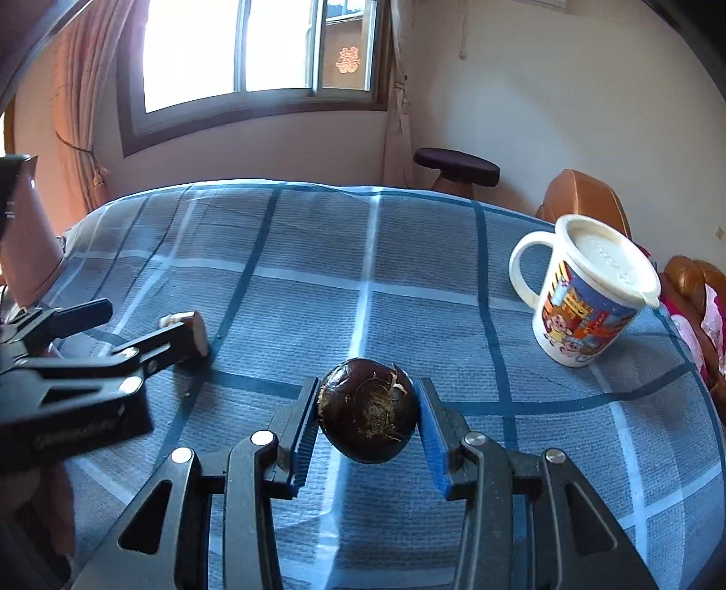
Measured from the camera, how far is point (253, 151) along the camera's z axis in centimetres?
115.4

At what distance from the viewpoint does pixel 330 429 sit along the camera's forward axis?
9.9 cm

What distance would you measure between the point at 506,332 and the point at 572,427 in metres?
0.097

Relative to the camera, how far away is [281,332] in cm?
19.4

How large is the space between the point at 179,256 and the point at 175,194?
0.106 metres

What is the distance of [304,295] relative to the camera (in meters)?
0.220

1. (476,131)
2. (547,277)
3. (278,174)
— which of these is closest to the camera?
(547,277)

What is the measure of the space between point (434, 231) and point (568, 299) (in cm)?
13.4

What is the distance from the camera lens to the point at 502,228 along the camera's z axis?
0.243 meters

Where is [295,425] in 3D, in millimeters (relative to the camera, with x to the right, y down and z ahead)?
(-24, 38, 85)

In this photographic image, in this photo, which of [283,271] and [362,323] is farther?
[283,271]

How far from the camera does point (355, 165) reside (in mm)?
1830

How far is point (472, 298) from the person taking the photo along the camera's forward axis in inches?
9.08

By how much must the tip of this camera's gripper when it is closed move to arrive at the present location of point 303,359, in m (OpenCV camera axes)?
(-0.042, -0.006, 0.050)

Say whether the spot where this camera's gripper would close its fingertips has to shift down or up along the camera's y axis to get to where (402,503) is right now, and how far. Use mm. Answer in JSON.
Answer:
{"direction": "down", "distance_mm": 60}

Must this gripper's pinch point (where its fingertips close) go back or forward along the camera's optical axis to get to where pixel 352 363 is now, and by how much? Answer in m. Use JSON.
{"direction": "back", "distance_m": 0.018}

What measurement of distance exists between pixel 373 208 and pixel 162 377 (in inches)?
9.10

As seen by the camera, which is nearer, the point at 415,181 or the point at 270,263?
the point at 270,263

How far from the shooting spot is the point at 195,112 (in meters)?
0.823

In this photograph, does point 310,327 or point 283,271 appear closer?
point 310,327

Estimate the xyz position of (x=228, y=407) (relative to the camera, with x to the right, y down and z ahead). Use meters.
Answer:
(-0.085, 0.058, 0.150)

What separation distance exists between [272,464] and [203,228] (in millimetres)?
263

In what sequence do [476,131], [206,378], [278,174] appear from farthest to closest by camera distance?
[476,131]
[278,174]
[206,378]

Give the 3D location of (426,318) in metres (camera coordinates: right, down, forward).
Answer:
(0.047, 0.005, 0.212)

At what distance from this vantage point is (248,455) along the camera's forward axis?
6.8 centimetres

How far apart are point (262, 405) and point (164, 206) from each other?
0.948 feet

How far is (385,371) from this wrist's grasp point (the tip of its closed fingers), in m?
0.024
